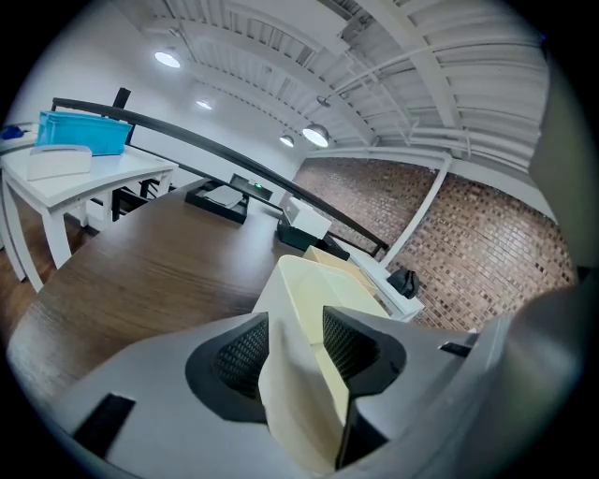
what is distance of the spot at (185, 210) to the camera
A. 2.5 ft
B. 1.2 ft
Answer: B.
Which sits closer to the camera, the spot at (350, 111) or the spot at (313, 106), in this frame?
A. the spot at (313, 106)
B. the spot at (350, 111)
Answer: B.
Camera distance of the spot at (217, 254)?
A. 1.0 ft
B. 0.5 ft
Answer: A.
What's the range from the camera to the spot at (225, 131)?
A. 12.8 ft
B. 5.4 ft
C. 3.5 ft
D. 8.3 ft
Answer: A.
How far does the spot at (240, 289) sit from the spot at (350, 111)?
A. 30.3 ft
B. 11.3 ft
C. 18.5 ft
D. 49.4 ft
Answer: B.
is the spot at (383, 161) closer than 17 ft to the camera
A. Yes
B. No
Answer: A.
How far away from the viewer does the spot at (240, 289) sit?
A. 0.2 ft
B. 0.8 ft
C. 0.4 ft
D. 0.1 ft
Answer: B.
